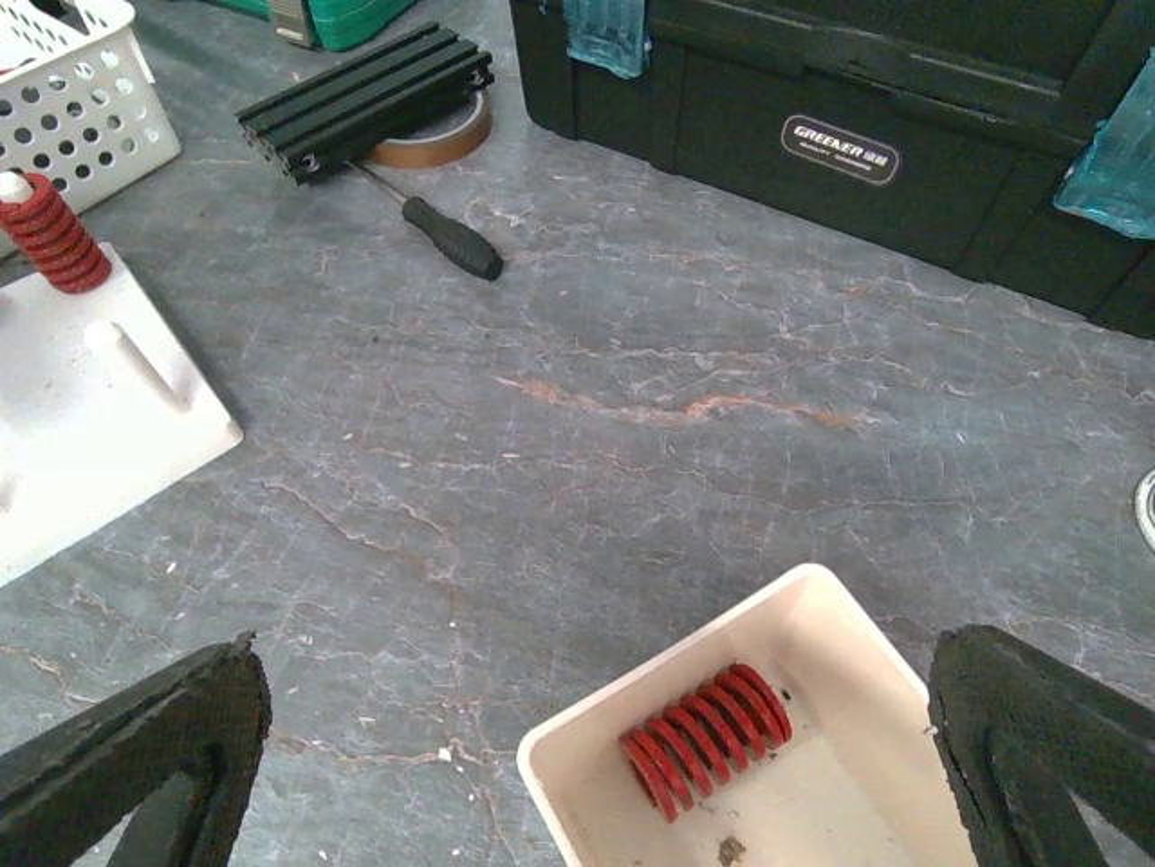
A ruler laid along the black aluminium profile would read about 0.153 meters.
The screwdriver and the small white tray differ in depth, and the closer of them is the small white tray.
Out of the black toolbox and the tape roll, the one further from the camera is the tape roll.
